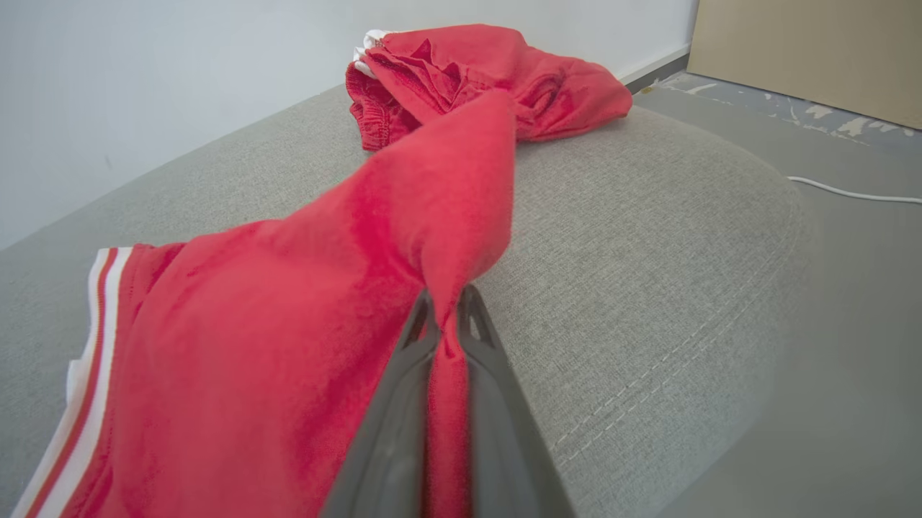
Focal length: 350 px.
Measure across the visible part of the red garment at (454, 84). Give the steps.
Actual size ≈ 19.5 cm
Edge pixels: (348, 91), (613, 76)
Apparent size = √((613 - 348)² + (91 - 76)²) = 265 px
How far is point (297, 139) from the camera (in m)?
0.310
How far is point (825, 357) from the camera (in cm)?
36.8
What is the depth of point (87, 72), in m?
0.440
